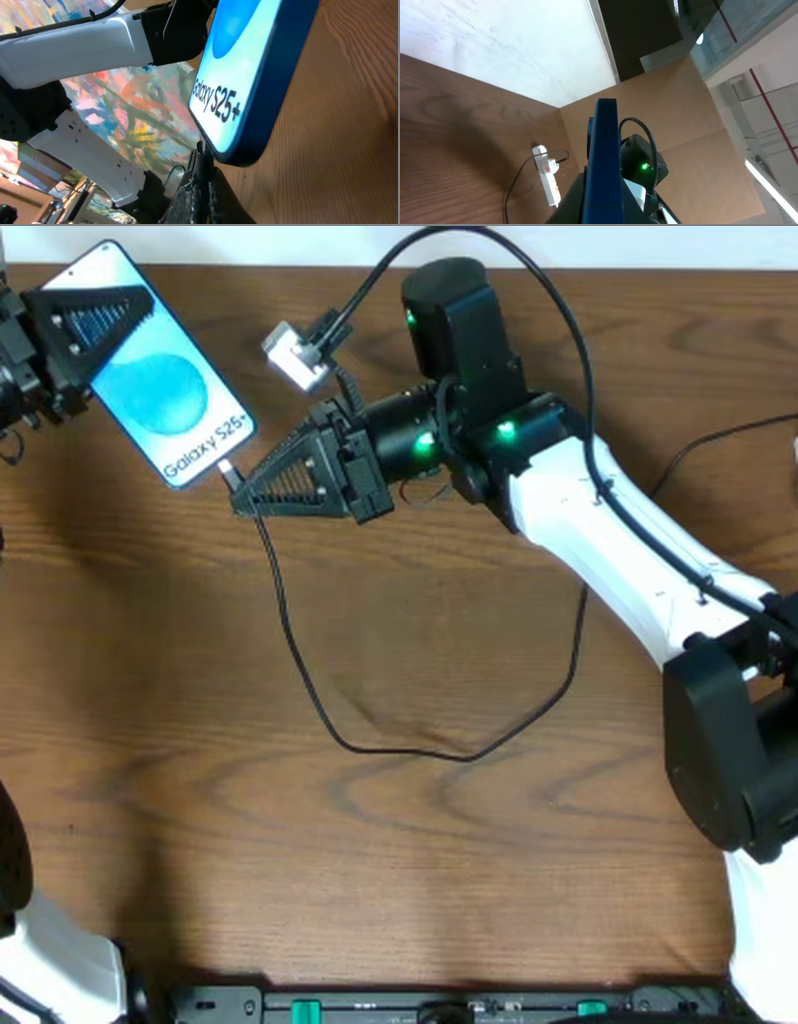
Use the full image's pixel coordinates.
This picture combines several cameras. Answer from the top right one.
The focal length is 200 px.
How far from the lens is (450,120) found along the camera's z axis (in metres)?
0.421

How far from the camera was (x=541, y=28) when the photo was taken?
44.3 cm

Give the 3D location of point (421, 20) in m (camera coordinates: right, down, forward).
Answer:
(-0.288, -0.148, 0.322)

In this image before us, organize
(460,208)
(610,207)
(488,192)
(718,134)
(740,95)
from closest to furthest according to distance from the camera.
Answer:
(610,207), (460,208), (488,192), (718,134), (740,95)

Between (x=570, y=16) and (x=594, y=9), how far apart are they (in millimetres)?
68

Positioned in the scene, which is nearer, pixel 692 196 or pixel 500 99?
pixel 500 99

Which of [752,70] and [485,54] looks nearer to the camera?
[485,54]

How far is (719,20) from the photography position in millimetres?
2821

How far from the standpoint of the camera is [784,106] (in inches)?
100.13

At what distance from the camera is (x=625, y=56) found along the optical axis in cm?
99.5

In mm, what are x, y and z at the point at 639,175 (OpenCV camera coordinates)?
(48, 79, 254)

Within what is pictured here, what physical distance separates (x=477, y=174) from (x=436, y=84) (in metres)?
0.208

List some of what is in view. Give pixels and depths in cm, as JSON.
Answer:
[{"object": "phone", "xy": [605, 162], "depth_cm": 7.4}]

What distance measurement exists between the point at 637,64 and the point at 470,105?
0.810 m

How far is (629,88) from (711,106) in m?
0.409

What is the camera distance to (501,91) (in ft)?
2.148

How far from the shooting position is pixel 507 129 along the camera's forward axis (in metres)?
0.610

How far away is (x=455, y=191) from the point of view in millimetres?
375
